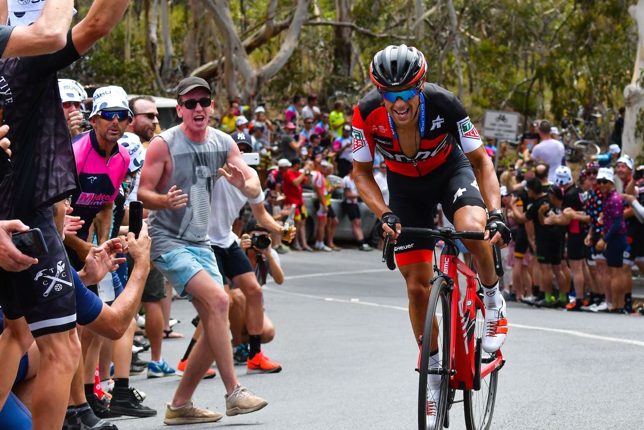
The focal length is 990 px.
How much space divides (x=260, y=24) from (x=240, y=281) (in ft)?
82.6

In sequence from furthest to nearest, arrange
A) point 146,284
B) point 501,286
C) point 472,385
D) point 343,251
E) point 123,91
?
1. point 343,251
2. point 501,286
3. point 146,284
4. point 123,91
5. point 472,385

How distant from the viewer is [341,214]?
25263mm

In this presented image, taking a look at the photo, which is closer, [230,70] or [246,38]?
[230,70]

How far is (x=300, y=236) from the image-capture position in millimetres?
24147

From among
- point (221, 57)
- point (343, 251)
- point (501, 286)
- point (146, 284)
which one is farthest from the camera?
point (221, 57)

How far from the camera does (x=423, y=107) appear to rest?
6.36 meters

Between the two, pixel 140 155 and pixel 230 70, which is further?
pixel 230 70

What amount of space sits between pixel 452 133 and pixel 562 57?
33.5m

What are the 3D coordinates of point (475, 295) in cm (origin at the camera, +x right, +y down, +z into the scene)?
(97, 51, 625)

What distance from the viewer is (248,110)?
2663 cm

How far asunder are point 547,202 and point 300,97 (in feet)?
51.6

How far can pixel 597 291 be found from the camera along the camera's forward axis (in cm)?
1712

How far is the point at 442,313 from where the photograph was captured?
594 centimetres

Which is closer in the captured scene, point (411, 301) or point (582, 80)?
point (411, 301)

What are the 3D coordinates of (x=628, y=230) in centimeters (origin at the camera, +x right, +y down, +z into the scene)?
(520, 26, 1676)

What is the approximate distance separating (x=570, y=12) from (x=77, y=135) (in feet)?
116

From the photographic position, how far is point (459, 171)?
260 inches

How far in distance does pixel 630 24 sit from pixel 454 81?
969 centimetres

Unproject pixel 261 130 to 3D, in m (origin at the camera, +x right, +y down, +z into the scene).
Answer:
(-1.44, -1.99, 23.46)

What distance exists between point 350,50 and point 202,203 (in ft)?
102

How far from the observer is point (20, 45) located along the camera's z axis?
4.07m

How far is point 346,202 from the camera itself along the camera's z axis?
2492 centimetres
